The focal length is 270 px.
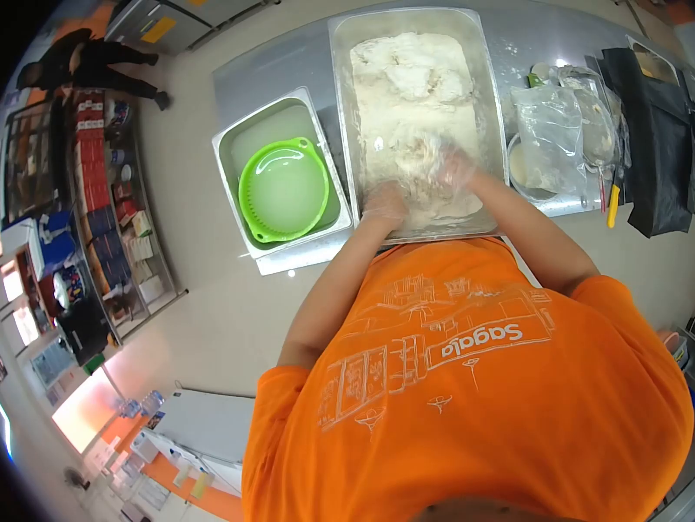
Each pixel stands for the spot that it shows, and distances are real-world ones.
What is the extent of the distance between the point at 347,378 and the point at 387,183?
1.324 ft

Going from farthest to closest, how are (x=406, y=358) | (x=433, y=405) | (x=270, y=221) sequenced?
(x=270, y=221), (x=406, y=358), (x=433, y=405)

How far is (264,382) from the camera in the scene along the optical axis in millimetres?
355

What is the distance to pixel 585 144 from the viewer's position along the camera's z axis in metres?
0.419

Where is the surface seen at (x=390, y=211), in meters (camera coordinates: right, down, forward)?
(0.079, -0.093, 0.486)

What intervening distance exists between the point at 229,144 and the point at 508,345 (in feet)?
2.172

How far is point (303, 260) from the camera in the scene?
2.460 ft

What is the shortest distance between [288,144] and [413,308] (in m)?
0.455

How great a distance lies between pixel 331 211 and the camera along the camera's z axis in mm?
559

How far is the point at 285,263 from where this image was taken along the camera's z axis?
0.759m

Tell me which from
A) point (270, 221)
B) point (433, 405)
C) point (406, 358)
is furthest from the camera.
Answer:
point (270, 221)

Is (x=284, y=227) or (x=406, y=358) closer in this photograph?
(x=406, y=358)

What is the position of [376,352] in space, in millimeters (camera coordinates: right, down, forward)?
(29, 94, 261)

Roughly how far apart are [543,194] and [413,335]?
1.890ft

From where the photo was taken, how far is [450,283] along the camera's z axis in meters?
0.320

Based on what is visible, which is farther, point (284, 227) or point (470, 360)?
point (284, 227)

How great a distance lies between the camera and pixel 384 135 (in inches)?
23.50

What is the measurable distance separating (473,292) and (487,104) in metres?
0.429

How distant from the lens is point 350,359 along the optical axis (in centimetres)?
27.0

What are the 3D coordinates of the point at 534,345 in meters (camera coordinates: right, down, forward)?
(0.151, 0.069, 0.170)

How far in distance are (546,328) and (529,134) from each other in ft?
1.632

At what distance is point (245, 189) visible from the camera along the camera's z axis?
23.68 inches

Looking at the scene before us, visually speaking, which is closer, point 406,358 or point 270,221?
point 406,358
